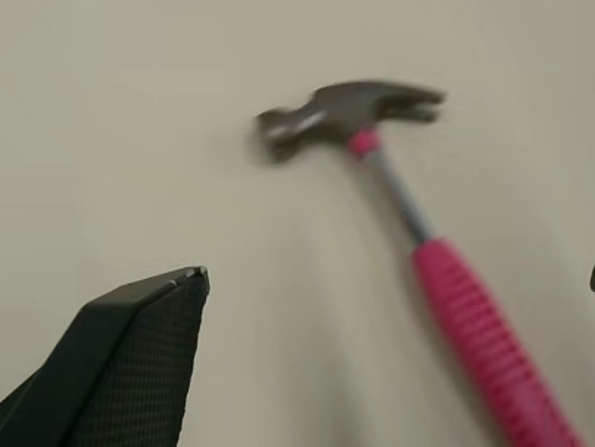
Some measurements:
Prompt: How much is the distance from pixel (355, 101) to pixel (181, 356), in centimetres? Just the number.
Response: 15.9

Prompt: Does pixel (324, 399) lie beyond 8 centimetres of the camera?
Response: yes

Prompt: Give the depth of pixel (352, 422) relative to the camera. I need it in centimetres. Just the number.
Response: 18.3

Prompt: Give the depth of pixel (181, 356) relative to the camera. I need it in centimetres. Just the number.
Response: 9.1

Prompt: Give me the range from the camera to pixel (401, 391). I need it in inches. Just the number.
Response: 7.4

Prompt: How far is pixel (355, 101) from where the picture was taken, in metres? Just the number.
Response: 0.228

